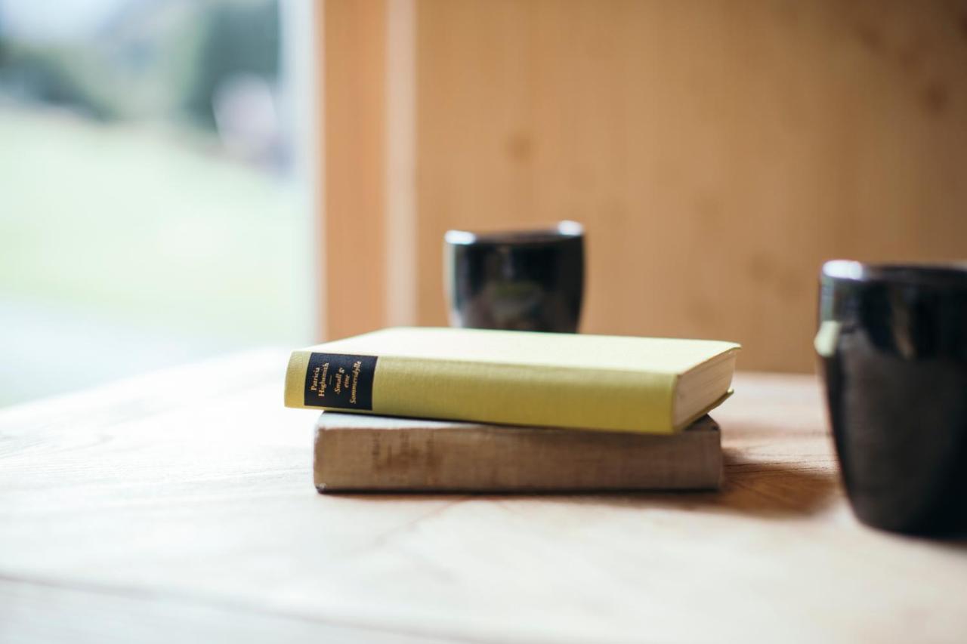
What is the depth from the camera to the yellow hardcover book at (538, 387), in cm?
54.2
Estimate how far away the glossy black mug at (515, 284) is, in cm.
81.3
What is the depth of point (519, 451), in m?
0.536
